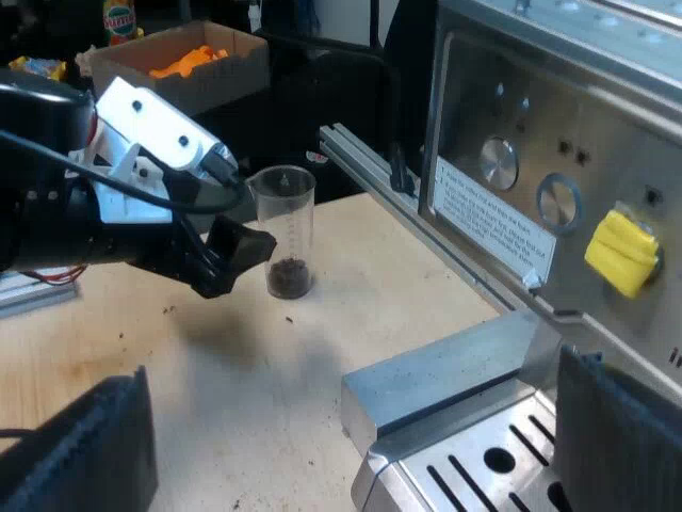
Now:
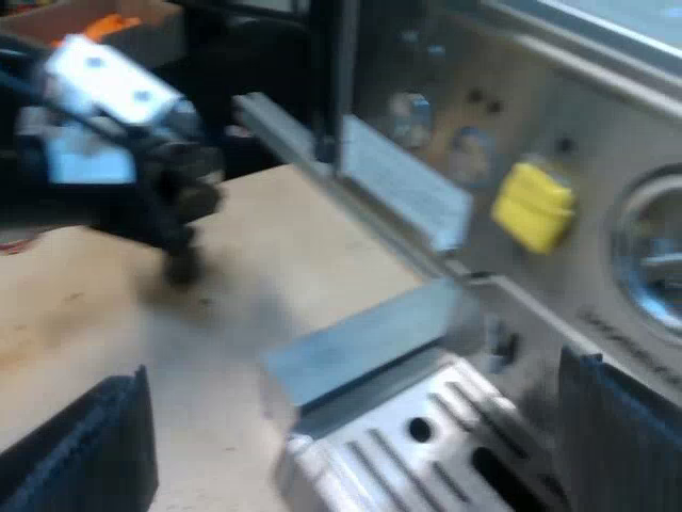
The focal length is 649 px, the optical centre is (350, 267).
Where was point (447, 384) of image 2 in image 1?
[526, 417]
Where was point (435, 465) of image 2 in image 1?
[511, 496]
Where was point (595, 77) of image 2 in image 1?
[680, 135]
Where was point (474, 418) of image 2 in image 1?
[551, 453]
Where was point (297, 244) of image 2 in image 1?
[377, 269]
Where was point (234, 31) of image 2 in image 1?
[314, 62]
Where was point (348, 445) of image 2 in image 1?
[427, 469]
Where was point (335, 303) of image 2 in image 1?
[413, 328]
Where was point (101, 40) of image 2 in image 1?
[192, 71]
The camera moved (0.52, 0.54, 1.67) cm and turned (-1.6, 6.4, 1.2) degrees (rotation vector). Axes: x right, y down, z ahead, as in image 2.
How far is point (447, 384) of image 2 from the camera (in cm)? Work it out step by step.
Same point in image 1: (526, 417)
Lens distortion: small
Without the rotation = (526, 417) rotated by (1.6, -6.4, -1.2) degrees = (452, 392)
Shift in y = 392 - 384 = 8 px, too small to triangulate
Estimated depth: about 41.2 cm
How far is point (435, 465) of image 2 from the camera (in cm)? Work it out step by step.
Same point in image 1: (511, 496)
Lens distortion: small
Without the rotation = (511, 496) rotated by (1.6, -6.4, -1.2) degrees = (439, 469)
Shift in x = 439 - 435 = 4 px, too small to triangulate
Estimated depth: about 36.7 cm
